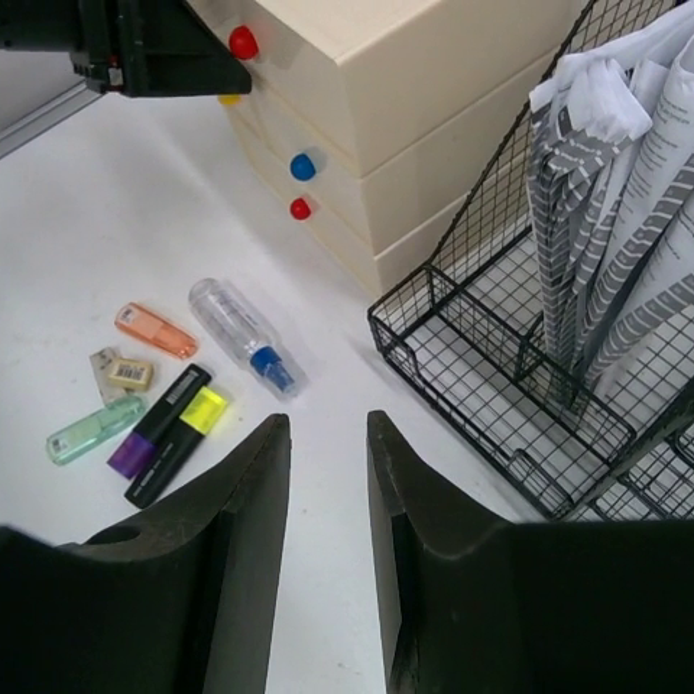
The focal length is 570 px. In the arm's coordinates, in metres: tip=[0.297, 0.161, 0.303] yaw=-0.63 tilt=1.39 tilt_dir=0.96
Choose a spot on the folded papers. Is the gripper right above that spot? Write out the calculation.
Folded papers: at (664, 174)
Spot straight below the gripper: (395, 577)
Gap right in the image ≈ 0.135 m
Gap up in the image ≈ 0.127 m
Image right, in the arm's axes = (cos(yaw), sin(yaw)) = (cos(-0.63), sin(-0.63)) = (0.808, -0.589)
Image up, in the arm's axes = (-sin(yaw), cos(yaw)) = (0.589, 0.808)
Move = gap right · image right + gap up · image up = 0.135 · (0.808, -0.589) + 0.127 · (0.589, 0.808) = (0.184, 0.023) m
New position = tip + move = (0.297, 0.161) + (0.184, 0.023) = (0.481, 0.184) m
Length of the move = √(0.184² + 0.023²) = 0.185 m
Lined up (within 0.02 m)? 0.185 ≥ 0.02, so no
